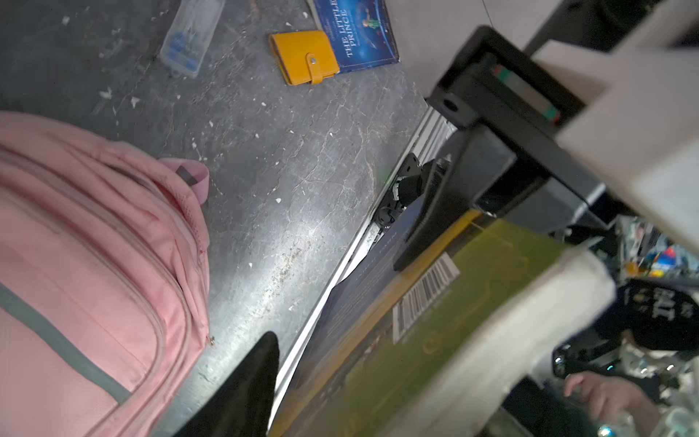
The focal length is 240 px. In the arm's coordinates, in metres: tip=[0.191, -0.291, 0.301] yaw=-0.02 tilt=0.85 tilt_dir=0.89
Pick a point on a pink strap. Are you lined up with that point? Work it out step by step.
Pink strap: at (197, 170)
Going straight down, the gripper lands at: (221, 280)
Error right in the image ~ -0.039 m
Error up in the image ~ 0.133 m
Image right, in the arm's axes = (cos(yaw), sin(yaw)) = (cos(-0.02), sin(-0.02)) = (1.000, -0.020)
Image up, in the arm's axes = (-sin(yaw), cos(yaw)) = (0.020, 1.000)
Move = error right * image right + error up * image up = -0.039 * (1.000, -0.020) + 0.133 * (0.020, 1.000) = (-0.036, 0.134) m
Goal = tip + move = (0.191, -0.291) + (-0.036, 0.134) = (0.155, -0.157) m
Distance to move = sqrt((-0.036)**2 + 0.134**2) = 0.139 m
Lined up (within 0.02 m)? 0.139 >= 0.02, so no
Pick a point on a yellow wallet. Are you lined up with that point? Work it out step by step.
Yellow wallet: at (302, 50)
Going straight down, the gripper lands at: (221, 280)
Error right in the image ~ 0.093 m
Error up in the image ~ 0.349 m
Image right, in the arm's axes = (cos(yaw), sin(yaw)) = (cos(-0.02), sin(-0.02)) = (1.000, -0.020)
Image up, in the arm's axes = (-sin(yaw), cos(yaw)) = (0.020, 1.000)
Move = error right * image right + error up * image up = 0.093 * (1.000, -0.020) + 0.349 * (0.020, 1.000) = (0.100, 0.347) m
Goal = tip + move = (0.191, -0.291) + (0.100, 0.347) = (0.291, 0.056) m
Distance to move = sqrt(0.100**2 + 0.347**2) = 0.361 m
Lined up (within 0.02 m)? 0.361 >= 0.02, so no
